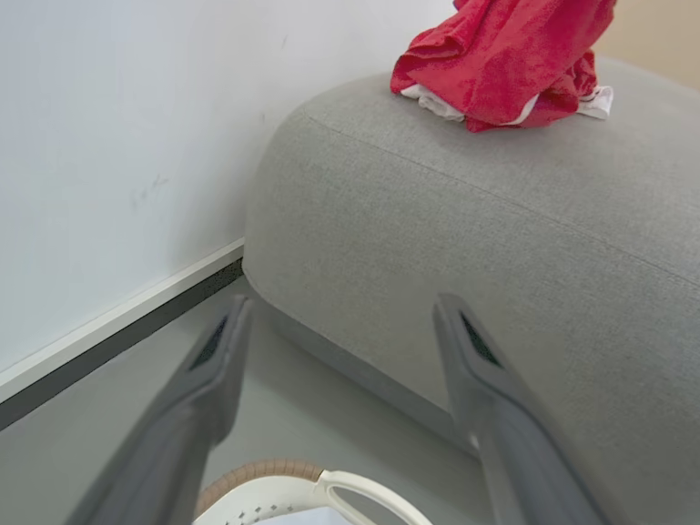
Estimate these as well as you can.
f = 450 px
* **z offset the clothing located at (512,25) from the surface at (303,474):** 6.1 centimetres
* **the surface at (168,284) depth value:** 57.1 centimetres
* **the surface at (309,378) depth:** 58.4 centimetres
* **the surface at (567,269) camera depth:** 35.6 centimetres
